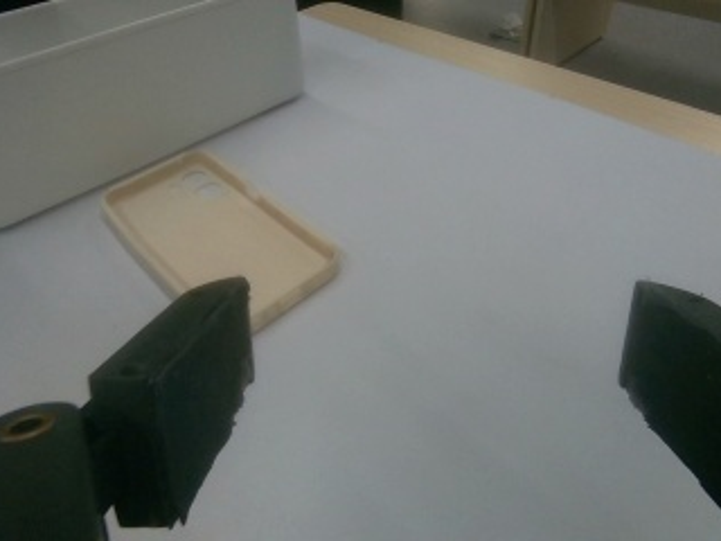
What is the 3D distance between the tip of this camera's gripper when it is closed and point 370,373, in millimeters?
127

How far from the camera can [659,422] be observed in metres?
0.084

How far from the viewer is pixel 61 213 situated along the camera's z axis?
34.0cm

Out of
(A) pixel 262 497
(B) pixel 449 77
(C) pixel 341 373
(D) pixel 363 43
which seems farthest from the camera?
(D) pixel 363 43

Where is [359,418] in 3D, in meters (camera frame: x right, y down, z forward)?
(0.000, 0.065, 0.215)

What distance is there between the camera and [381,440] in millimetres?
207

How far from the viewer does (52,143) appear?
319mm

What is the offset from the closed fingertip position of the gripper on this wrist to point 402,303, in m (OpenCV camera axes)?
(0.006, 0.011, 0.146)

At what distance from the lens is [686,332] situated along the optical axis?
0.077m

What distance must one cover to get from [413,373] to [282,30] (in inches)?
11.31

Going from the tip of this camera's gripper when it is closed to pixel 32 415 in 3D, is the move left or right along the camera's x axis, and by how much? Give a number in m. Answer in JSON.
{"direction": "left", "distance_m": 0.057}

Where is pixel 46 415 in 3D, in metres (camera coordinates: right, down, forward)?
(-0.040, 0.018, 0.064)

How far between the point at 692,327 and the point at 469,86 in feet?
1.259

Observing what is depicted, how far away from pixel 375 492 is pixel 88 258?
226mm

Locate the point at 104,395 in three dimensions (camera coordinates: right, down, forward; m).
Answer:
(-0.033, 0.016, 0.064)

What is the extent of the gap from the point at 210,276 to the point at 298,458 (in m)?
0.124

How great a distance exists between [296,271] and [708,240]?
0.236m

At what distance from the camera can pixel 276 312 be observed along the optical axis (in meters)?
0.258

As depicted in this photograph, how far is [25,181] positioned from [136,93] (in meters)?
0.088

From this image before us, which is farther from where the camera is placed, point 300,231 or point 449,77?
point 449,77

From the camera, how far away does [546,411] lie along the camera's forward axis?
0.681ft

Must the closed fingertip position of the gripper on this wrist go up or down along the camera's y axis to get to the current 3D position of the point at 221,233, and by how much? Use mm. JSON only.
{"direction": "up", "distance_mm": 30}

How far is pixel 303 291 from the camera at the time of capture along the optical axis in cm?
26.5

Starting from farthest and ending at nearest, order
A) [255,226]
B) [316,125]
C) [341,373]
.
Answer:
[316,125]
[255,226]
[341,373]

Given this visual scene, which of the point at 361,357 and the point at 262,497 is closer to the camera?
the point at 262,497

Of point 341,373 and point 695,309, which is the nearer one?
point 695,309

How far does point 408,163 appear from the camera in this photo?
1.134ft
